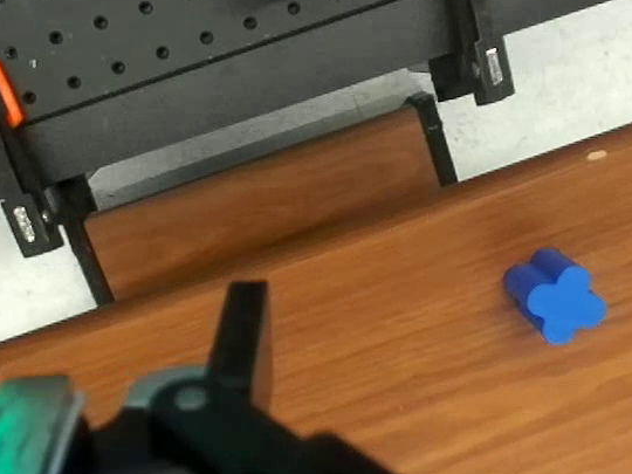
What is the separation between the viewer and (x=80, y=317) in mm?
488

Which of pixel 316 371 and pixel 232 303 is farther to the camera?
pixel 316 371

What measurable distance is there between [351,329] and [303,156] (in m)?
0.73

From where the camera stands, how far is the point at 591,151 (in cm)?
48.7

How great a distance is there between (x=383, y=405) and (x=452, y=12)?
235 mm

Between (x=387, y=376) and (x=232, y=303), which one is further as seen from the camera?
(x=387, y=376)

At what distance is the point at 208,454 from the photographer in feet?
0.34

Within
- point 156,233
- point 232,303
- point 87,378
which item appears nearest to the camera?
point 232,303

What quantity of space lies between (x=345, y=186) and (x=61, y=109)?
768 millimetres

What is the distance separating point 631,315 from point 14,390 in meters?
0.46

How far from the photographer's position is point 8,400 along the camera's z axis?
112mm

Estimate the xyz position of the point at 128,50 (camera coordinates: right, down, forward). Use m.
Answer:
(-0.102, -0.102, 0.472)

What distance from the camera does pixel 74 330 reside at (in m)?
0.48

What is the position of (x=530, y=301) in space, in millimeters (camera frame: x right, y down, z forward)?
(117, 35, 462)

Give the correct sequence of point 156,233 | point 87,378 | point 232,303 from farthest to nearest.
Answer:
point 156,233, point 87,378, point 232,303

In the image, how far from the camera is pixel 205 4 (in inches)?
18.50

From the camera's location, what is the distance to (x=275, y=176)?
1209 mm

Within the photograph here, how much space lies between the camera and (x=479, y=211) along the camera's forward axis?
486 mm

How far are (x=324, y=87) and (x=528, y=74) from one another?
82.8cm

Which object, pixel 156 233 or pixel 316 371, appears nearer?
pixel 316 371

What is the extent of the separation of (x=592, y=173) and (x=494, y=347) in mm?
117

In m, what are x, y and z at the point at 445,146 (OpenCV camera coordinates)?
(0.191, -0.133, 1.256)

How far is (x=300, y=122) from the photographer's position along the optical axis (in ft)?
4.03
